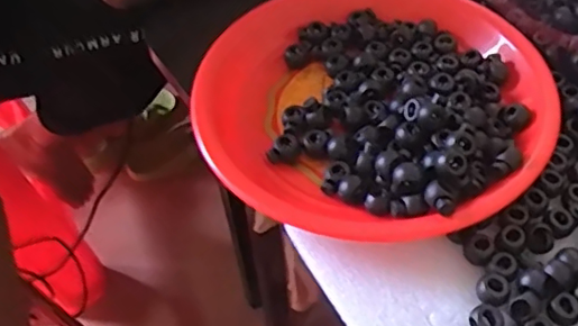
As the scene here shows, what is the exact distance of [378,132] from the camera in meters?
0.397

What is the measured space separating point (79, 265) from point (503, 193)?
0.856m

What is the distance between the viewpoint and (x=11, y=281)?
0.663 m

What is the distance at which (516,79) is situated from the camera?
0.423 metres

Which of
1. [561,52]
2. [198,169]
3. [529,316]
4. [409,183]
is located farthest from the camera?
[198,169]

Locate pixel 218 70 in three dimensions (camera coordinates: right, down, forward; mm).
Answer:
(-47, -63, 438)

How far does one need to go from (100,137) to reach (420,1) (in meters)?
0.921

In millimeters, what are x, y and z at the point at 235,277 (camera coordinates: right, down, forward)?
(-92, 199, 1137)

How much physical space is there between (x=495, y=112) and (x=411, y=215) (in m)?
0.100

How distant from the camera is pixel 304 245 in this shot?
14.35 inches

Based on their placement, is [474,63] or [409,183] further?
[474,63]

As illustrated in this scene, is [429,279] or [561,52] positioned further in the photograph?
[561,52]

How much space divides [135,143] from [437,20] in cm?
87.6

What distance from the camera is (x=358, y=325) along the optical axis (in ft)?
1.124

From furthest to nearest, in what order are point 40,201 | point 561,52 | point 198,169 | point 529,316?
point 198,169 → point 40,201 → point 561,52 → point 529,316

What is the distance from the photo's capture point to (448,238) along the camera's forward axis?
0.359 metres

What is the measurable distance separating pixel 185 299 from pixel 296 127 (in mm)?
794

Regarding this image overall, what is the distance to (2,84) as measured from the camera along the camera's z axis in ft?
2.556

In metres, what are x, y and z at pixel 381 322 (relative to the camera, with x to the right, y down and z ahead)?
(0.050, 0.085, 0.341)

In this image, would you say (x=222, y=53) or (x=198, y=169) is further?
(x=198, y=169)

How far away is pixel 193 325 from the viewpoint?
44.25 inches

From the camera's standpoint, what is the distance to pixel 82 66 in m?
0.806

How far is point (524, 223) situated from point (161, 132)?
3.198ft
